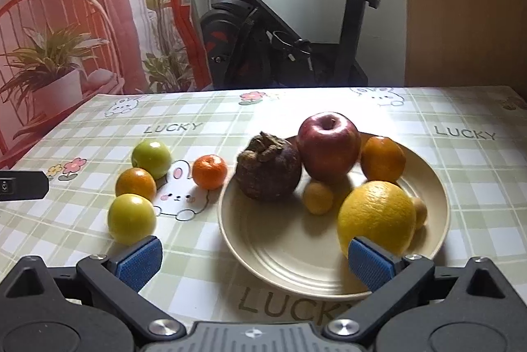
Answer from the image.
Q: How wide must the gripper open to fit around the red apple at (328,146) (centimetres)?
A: 5.8 cm.
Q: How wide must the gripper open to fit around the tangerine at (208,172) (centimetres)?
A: 3.6 cm.
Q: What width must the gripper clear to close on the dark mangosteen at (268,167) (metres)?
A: 0.056 m.
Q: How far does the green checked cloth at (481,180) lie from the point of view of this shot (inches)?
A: 9.9 in.
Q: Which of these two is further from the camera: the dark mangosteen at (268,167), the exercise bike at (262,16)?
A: The exercise bike.
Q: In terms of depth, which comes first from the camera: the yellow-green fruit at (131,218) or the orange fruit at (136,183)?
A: The yellow-green fruit.
